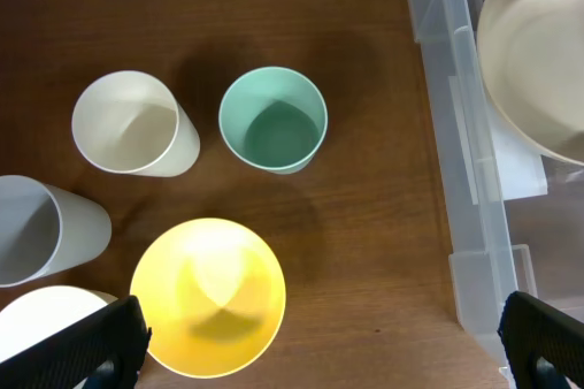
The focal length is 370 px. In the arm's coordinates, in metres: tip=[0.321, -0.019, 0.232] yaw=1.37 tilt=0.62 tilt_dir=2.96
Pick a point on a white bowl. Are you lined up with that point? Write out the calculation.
White bowl: at (28, 332)
Spot straight below the gripper: (327, 266)
Gap right in the image ≈ -0.241 m
Gap up in the image ≈ -0.054 m
Image right, in the arm's axes = (cos(yaw), sin(yaw)) = (cos(1.37), sin(1.37)) = (0.199, 0.980)
Image up, in the arm's axes = (-sin(yaw), cos(yaw)) = (-0.980, 0.199)
Move = gap right · image right + gap up · image up = -0.241 · (0.199, 0.980) + (-0.054) · (-0.980, 0.199) = (0.005, -0.247) m
Goal = tip + move = (0.321, -0.019) + (0.005, -0.247) = (0.326, -0.266) m
Distance to move = √(0.005² + (-0.247)²) = 0.247 m
Lined up (within 0.02 m)? 0.247 ≥ 0.02, so no
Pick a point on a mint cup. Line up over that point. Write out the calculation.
Mint cup: at (274, 120)
Spot straight below the gripper: (327, 266)
Gap right in the image ≈ -0.052 m
Gap up in the image ≈ 0.133 m
Image right, in the arm's axes = (cos(yaw), sin(yaw)) = (cos(1.37), sin(1.37)) = (0.199, 0.980)
Image up, in the arm's axes = (-sin(yaw), cos(yaw)) = (-0.980, 0.199)
Move = gap right · image right + gap up · image up = -0.052 · (0.199, 0.980) + 0.133 · (-0.980, 0.199) = (-0.141, -0.024) m
Goal = tip + move = (0.321, -0.019) + (-0.141, -0.024) = (0.180, -0.043) m
Distance to move = √((-0.141)² + (-0.024)²) = 0.143 m
Lined up to begin with (within 0.02 m)? 0.143 ≥ 0.02, so no
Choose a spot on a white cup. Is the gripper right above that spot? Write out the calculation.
White cup: at (131, 121)
Spot straight below the gripper: (327, 266)
Gap right in the image ≈ -0.172 m
Gap up in the image ≈ 0.122 m
Image right, in the arm's axes = (cos(yaw), sin(yaw)) = (cos(1.37), sin(1.37)) = (0.199, 0.980)
Image up, in the arm's axes = (-sin(yaw), cos(yaw)) = (-0.980, 0.199)
Move = gap right · image right + gap up · image up = -0.172 · (0.199, 0.980) + 0.122 · (-0.980, 0.199) = (-0.154, -0.144) m
Goal = tip + move = (0.321, -0.019) + (-0.154, -0.144) = (0.167, -0.163) m
Distance to move = √((-0.154)² + (-0.144)²) = 0.211 m
Lined up (within 0.02 m)? 0.211 ≥ 0.02, so no
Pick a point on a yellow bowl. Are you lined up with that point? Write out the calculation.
Yellow bowl: at (207, 297)
Spot straight below the gripper: (327, 266)
Gap right in the image ≈ -0.105 m
Gap up in the image ≈ -0.029 m
Image right, in the arm's axes = (cos(yaw), sin(yaw)) = (cos(1.37), sin(1.37)) = (0.199, 0.980)
Image up, in the arm's axes = (-sin(yaw), cos(yaw)) = (-0.980, 0.199)
Move = gap right · image right + gap up · image up = -0.105 · (0.199, 0.980) + (-0.029) · (-0.980, 0.199) = (0.008, -0.109) m
Goal = tip + move = (0.321, -0.019) + (0.008, -0.109) = (0.329, -0.128) m
Distance to move = √(0.008² + (-0.109)²) = 0.109 m
Lined up (within 0.02 m)? 0.109 ≥ 0.02, so no
